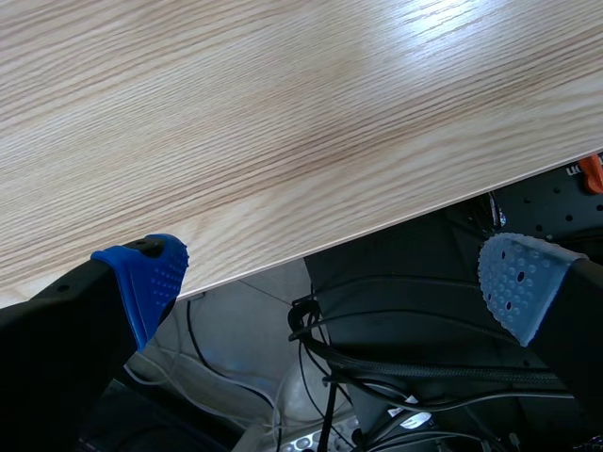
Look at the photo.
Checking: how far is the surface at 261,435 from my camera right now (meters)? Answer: 0.836 m
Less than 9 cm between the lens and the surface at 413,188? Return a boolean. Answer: false
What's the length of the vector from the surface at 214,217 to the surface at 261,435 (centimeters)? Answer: 80.2 cm
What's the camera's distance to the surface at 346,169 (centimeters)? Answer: 17.9 cm
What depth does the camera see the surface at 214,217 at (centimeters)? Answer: 18.7 cm
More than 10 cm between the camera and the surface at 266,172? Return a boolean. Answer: true
